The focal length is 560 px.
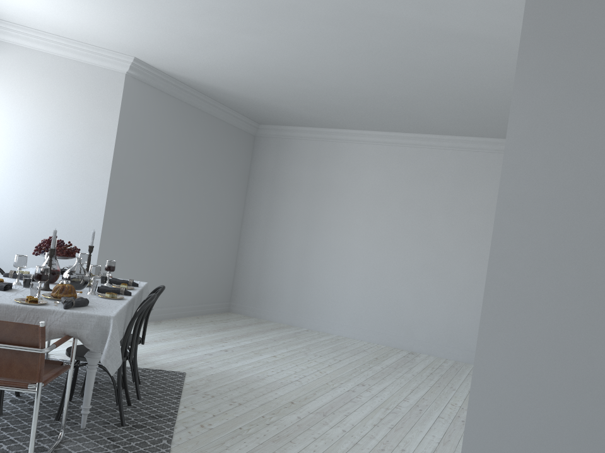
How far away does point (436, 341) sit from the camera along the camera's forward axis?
8.48 metres

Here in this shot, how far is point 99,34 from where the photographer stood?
20.0ft

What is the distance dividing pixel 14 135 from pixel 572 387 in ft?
20.6

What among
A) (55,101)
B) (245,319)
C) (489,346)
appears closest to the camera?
(489,346)

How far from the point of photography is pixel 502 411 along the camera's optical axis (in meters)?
1.98

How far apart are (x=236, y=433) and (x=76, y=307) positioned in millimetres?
1483

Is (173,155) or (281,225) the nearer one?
(173,155)

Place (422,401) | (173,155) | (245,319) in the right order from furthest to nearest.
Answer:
(245,319)
(173,155)
(422,401)

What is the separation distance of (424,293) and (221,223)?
3.48 metres

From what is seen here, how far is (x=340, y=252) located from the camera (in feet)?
30.1

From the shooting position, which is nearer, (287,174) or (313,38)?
(313,38)

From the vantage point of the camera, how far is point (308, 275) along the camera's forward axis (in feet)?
30.7

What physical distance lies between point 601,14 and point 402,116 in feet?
19.2

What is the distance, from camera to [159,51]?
6.38 metres

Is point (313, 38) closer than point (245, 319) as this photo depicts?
Yes

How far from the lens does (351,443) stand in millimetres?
4167

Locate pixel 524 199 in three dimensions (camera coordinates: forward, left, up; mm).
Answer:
(2002, -793, 97)

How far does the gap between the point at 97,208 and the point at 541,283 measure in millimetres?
5868

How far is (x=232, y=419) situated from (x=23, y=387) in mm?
1784

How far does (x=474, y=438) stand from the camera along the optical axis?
2.00 metres

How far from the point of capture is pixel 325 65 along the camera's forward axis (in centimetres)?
601

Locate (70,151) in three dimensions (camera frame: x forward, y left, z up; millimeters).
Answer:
(6605, 2734, 886)

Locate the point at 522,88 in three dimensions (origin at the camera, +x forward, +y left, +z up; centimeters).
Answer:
(204, -80, 50)
